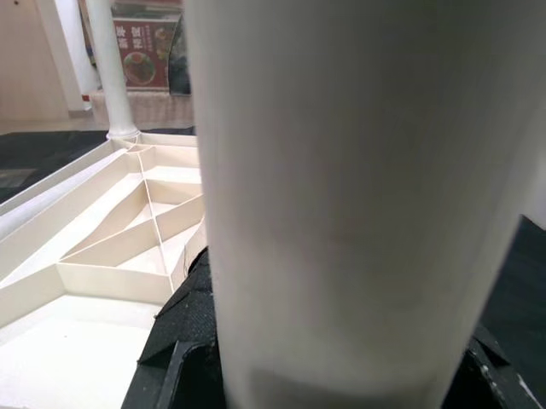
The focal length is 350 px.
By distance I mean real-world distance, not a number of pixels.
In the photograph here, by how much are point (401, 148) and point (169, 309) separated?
2.03 inches

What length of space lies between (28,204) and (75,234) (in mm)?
60

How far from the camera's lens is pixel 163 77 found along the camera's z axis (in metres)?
0.796

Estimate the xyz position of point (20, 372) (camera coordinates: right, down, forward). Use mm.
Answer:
(-132, 90, 177)

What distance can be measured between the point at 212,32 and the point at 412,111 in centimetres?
2.7

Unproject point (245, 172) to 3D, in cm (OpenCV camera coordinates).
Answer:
(-0.4, -0.4, 4.9)

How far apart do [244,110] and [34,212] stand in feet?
1.013

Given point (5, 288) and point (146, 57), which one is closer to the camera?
point (5, 288)

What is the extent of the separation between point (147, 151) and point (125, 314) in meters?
0.228

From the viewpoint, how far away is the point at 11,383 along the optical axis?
172 mm

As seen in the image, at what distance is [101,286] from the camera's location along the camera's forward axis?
0.222 meters

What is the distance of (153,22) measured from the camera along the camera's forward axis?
29.70 inches

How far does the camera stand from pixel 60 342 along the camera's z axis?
0.194m

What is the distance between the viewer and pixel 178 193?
1.091 ft

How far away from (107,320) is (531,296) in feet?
0.919

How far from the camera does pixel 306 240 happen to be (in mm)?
49

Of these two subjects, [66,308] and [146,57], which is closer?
[66,308]

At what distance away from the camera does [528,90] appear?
0.041m

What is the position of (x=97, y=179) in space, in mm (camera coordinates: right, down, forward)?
(-174, -21, 338)

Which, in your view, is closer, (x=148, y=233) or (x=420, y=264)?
(x=420, y=264)

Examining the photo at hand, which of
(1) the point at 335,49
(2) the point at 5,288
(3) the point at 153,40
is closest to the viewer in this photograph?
(1) the point at 335,49

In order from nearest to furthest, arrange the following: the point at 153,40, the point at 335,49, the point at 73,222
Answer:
the point at 335,49, the point at 73,222, the point at 153,40

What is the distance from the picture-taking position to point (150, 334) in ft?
0.205
